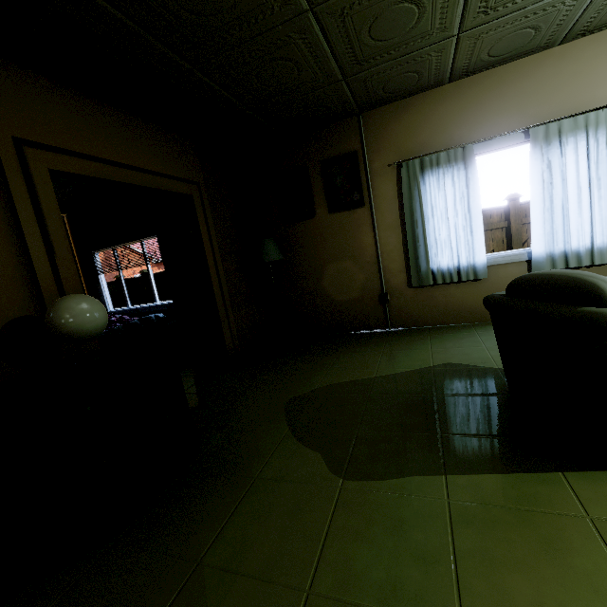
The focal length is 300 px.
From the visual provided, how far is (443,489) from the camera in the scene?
143 cm

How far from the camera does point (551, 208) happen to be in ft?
10.8

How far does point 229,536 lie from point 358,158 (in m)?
4.00

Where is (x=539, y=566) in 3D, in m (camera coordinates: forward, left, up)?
(1.05, -0.82, -0.91)

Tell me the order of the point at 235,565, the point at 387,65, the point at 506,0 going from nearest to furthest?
1. the point at 235,565
2. the point at 506,0
3. the point at 387,65

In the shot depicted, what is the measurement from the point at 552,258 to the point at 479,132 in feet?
5.35

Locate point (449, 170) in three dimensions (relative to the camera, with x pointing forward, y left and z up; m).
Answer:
(3.55, -1.70, 1.56)

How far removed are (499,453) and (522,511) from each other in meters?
0.37

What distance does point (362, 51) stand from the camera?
2.59m

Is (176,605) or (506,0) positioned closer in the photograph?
(176,605)

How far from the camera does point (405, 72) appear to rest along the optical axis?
119 inches

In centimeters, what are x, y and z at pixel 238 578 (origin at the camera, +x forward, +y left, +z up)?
(119, 26, -108)

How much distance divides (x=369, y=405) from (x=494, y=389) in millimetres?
912

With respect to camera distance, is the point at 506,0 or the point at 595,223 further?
the point at 595,223

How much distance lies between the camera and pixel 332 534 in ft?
4.29

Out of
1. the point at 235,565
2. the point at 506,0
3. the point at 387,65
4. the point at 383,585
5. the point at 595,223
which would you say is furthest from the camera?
the point at 595,223

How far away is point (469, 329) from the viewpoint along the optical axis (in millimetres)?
3617

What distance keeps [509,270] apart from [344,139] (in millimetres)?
2592

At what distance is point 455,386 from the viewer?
2.36 meters

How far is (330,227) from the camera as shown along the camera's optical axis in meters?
4.21

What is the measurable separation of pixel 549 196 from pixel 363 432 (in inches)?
129

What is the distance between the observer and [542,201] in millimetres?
3297

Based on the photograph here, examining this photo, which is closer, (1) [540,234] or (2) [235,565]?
(2) [235,565]
